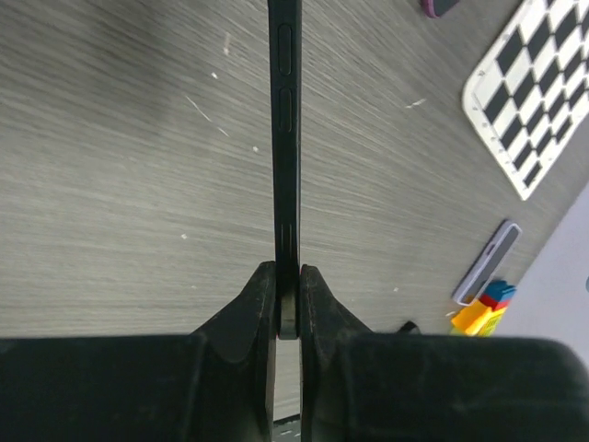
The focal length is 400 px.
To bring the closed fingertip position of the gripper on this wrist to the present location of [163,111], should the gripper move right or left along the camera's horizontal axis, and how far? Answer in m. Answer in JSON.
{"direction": "left", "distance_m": 0.066}

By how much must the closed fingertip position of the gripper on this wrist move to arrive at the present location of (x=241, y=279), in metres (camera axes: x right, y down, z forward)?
(-0.038, 0.027, 0.162)

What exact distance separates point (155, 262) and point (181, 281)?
0.094 feet

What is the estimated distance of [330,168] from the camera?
0.31 m

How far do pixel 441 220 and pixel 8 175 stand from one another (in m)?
0.42

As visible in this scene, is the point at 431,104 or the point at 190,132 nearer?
the point at 190,132

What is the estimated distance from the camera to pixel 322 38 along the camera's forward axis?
24.9cm

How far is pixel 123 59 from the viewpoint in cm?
18.7

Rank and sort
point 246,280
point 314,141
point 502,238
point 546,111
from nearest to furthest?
point 314,141 → point 246,280 → point 546,111 → point 502,238

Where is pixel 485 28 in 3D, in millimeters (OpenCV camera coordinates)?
(167, -169, 346)

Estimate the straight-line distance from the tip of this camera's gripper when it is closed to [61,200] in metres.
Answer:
0.13

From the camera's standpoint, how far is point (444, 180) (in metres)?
0.43

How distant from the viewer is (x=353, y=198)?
350 mm

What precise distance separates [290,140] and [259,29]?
144mm

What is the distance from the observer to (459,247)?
21.73 inches

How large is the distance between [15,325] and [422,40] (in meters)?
0.33

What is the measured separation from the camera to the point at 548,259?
850 millimetres

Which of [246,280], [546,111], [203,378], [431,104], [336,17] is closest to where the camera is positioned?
[203,378]

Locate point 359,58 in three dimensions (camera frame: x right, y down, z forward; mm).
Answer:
(45, -113, 275)

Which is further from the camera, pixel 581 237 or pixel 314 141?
pixel 581 237

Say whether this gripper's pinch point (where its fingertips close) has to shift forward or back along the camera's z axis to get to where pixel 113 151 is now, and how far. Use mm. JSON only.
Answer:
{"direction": "forward", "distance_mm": 56}

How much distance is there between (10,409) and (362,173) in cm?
32.4

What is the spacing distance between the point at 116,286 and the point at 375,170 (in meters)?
0.23

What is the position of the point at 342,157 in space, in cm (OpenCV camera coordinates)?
(3.8, -5.0, 31.4)

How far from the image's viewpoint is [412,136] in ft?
1.18

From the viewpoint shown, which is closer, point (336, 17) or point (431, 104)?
point (336, 17)

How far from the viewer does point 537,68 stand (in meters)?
0.44
